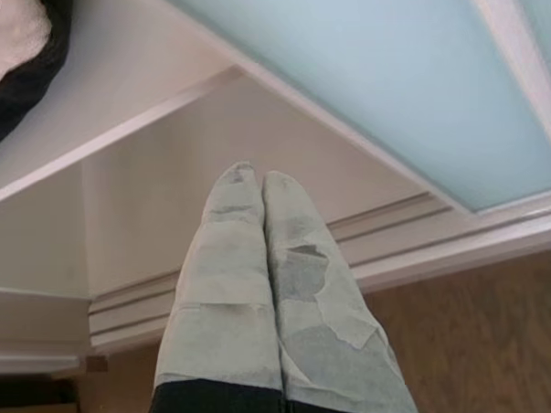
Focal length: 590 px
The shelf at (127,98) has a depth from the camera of 483 millimeters.
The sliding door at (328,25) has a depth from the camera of 304 millimeters.
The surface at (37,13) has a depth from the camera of 414 millimeters.
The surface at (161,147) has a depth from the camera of 1091 millimeters.
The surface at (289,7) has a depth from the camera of 285 millimeters.
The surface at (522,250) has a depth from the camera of 806 millimeters.
